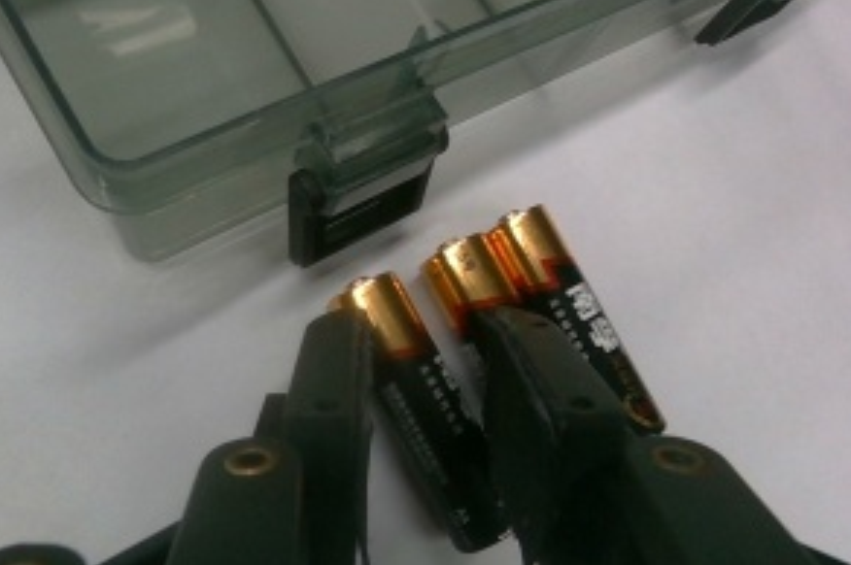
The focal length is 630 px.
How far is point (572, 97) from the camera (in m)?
0.146
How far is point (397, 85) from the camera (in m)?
0.091
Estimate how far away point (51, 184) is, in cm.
11.1
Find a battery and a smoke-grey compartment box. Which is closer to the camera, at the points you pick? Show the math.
Battery: pixel (444, 444), depth ≈ 9.5 cm
Smoke-grey compartment box: pixel (217, 80), depth ≈ 12.3 cm
Depths: 9.5 < 12.3
Closer to the camera: battery
